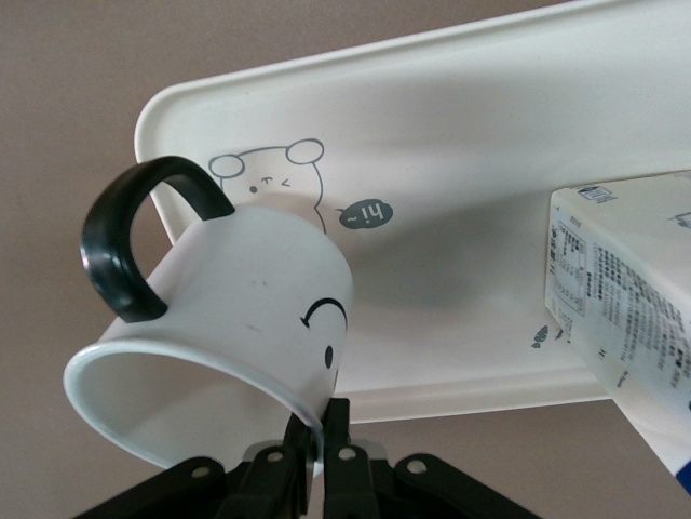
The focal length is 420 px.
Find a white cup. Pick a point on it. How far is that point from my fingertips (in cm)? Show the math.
Where the fingertips would meet: at (322, 422), depth ≈ 16.4 cm
White cup: at (198, 373), depth ≈ 18.9 cm
Forward = object depth − fingertip depth = 18.9 − 16.4 = 2.5 cm
Right of the fingertips ≈ -5.8 cm
Down from the fingertips ≈ -1.3 cm
Total distance = √(forward² + right² + down²) = √(2.5² + (-5.8)² + (-1.3)²) = 6.4 cm
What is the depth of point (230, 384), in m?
0.195
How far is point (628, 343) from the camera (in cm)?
16.6
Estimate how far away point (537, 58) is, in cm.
18.1
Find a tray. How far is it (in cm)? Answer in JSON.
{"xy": [425, 146], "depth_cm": 20.2}
